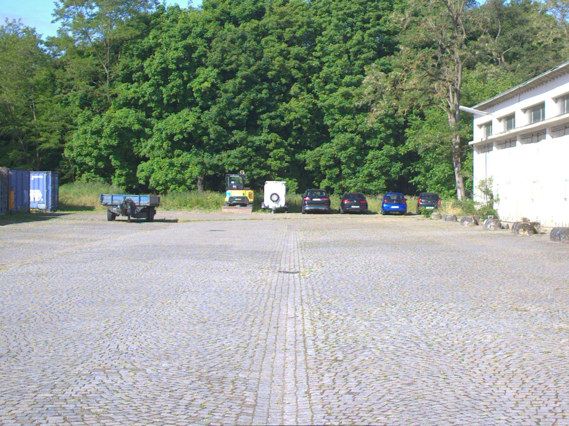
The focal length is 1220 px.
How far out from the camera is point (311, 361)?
11.0m

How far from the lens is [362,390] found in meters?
9.30

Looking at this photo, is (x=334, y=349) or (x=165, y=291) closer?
(x=334, y=349)

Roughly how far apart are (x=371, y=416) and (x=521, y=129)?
44.1 metres

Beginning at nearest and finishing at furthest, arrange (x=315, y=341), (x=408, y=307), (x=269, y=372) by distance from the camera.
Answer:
1. (x=269, y=372)
2. (x=315, y=341)
3. (x=408, y=307)

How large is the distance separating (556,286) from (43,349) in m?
9.58

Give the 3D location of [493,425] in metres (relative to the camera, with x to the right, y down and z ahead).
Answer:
(1.34, 1.36, 7.83)

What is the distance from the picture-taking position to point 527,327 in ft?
43.0

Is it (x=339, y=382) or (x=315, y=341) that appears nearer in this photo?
(x=339, y=382)

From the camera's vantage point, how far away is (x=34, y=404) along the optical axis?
8.49 metres

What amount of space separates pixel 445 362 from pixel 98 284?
33.5ft

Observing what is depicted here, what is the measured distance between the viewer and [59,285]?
19.5 metres

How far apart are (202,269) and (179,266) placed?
2.73 ft

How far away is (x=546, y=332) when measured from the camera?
1268cm

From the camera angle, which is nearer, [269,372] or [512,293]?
[269,372]

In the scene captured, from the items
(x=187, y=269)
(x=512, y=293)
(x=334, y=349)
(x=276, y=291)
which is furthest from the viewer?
(x=187, y=269)

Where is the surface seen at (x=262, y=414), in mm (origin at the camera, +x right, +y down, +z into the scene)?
(-155, 1388, 8455)

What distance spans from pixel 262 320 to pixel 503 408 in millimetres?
6570

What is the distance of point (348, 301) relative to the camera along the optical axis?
55.9 ft

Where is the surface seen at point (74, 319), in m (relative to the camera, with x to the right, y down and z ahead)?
(-2.47, 1.24, 14.32)

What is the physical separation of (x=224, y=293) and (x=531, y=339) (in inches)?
292

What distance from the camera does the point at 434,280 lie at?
20.5 metres

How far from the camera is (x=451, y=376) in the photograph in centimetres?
994
